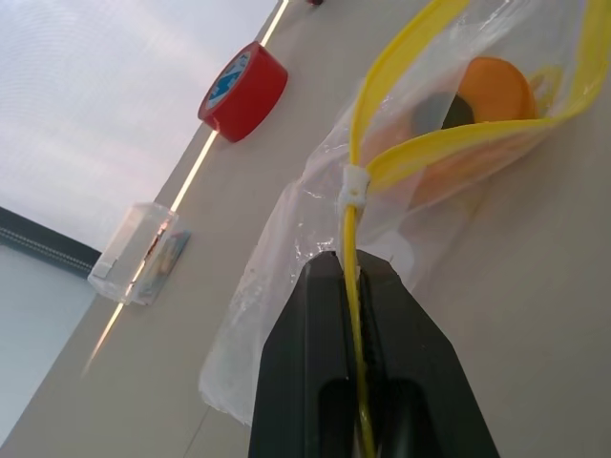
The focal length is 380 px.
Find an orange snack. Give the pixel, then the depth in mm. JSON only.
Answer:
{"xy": [492, 91], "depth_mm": 145}

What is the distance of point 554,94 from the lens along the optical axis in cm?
14.7

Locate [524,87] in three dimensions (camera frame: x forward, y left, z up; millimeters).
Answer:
(140, -82, 54)

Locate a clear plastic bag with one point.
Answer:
(315,239)

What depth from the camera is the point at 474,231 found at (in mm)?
148

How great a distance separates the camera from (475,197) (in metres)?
0.150

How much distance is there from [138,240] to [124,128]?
377 mm

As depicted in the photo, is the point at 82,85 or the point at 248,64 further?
the point at 82,85

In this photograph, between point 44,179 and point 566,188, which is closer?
point 566,188

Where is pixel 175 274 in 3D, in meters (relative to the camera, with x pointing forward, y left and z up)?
(0.364, 0.126, -0.042)

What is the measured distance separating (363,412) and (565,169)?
0.121 metres

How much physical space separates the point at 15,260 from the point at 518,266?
2.504 ft

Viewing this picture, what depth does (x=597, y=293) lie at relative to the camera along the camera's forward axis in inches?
4.33

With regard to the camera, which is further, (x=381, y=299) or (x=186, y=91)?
(x=186, y=91)

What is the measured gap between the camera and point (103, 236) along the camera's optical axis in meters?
0.714

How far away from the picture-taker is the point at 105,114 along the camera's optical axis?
2.213 feet

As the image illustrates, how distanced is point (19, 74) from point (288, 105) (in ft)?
1.677

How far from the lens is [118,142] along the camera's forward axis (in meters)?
0.695

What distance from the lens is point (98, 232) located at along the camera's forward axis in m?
0.709
